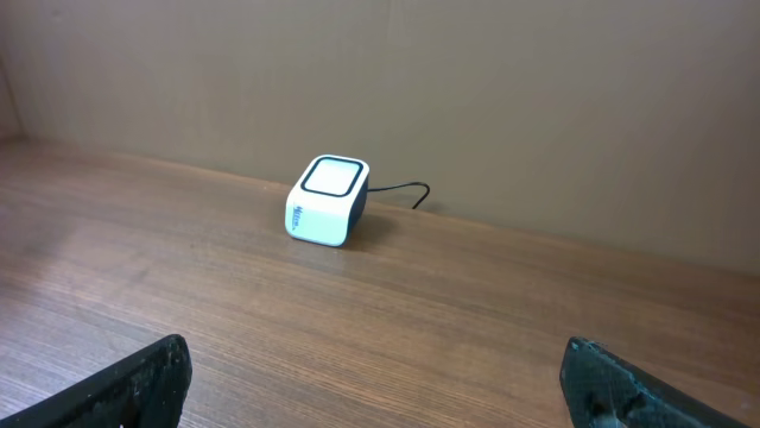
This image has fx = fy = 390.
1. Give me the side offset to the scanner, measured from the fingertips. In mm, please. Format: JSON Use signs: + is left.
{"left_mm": 67}
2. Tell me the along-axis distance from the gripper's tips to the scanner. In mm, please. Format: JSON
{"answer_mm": 394}
